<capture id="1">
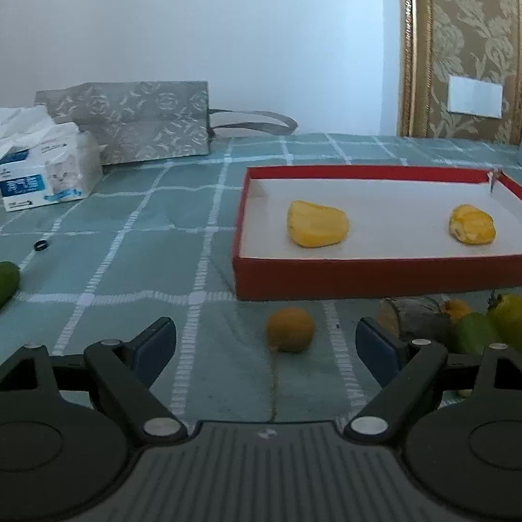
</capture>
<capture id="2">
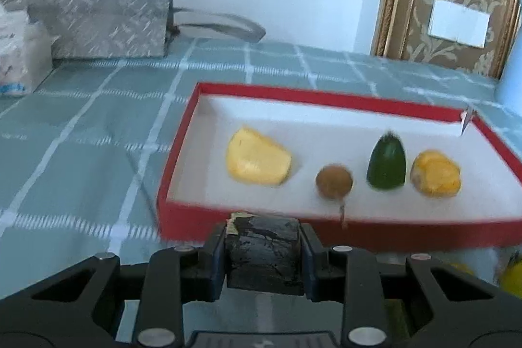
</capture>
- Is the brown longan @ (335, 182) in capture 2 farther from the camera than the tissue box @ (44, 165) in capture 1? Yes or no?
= No.
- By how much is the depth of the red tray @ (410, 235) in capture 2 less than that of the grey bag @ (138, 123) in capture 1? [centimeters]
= 28.7
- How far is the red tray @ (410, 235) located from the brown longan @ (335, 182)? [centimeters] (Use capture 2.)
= 6.8
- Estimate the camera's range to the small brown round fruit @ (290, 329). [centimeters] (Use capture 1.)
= 19.0
